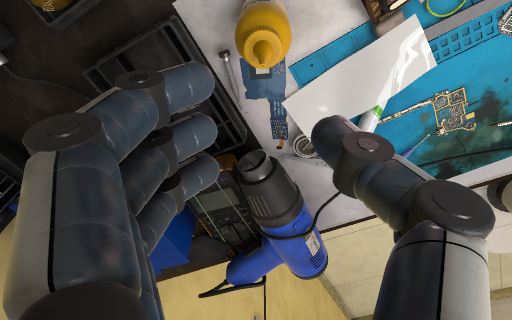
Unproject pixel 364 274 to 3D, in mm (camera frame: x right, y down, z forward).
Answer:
(696, 734, 1892)

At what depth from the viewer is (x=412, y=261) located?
0.240ft

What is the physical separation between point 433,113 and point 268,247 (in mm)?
259

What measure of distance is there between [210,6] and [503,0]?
0.27m

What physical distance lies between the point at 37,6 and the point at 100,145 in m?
0.28

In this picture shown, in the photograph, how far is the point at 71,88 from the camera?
312 millimetres

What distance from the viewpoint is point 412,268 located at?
71 millimetres

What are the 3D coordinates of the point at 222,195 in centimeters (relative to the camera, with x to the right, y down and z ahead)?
(-4.4, 4.6, 38.5)

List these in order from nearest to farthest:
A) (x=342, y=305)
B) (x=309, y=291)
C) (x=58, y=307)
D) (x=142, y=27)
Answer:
(x=58, y=307)
(x=142, y=27)
(x=309, y=291)
(x=342, y=305)

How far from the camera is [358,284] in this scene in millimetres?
1965

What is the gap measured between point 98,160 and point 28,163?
1.5cm

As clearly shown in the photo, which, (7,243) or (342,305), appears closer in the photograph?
(7,243)

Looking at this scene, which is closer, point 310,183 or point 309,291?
point 310,183

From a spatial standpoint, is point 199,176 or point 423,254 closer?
point 423,254

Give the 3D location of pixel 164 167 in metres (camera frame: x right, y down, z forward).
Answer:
(-0.034, 0.003, 0.109)

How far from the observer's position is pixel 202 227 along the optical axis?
1.537ft

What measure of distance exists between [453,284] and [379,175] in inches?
1.62

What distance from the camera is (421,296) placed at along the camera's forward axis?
6.5 cm

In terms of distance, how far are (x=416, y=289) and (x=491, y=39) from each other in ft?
1.08

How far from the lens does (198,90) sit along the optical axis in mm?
110

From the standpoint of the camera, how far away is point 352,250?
1742mm

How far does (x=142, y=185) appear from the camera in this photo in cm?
9.8

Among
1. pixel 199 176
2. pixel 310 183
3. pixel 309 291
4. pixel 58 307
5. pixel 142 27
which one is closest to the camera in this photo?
pixel 58 307
